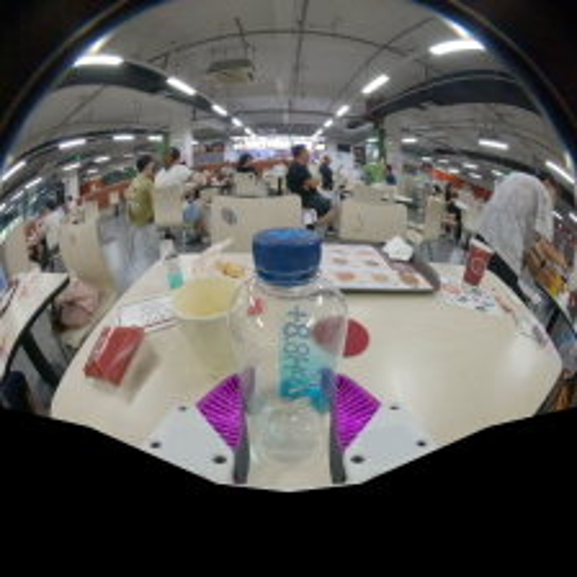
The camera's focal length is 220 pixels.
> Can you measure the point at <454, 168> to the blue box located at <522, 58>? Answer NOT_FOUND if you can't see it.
NOT_FOUND
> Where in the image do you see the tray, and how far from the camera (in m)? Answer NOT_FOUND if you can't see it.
<361, 264>, 0.557 meters
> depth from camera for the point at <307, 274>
roughly 0.089 meters
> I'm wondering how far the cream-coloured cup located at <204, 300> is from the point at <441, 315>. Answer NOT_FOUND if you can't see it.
roughly 0.443 meters
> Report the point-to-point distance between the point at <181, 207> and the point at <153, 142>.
roughly 6.277 meters
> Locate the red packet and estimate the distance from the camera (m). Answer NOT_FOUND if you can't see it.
<117, 354>, 0.228 meters
